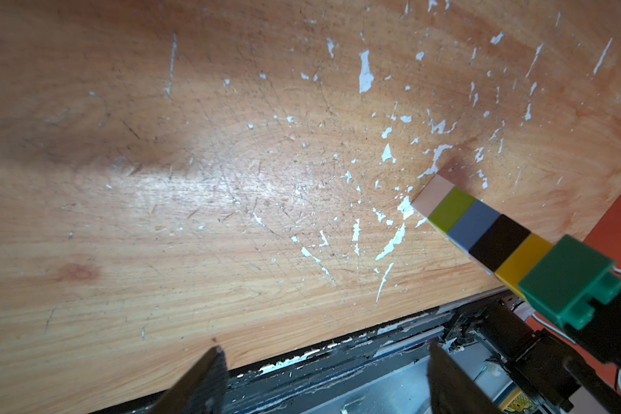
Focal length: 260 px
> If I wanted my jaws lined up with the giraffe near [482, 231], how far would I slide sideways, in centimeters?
right 10.4 cm
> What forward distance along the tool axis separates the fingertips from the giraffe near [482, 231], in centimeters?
roughly 8.5 cm
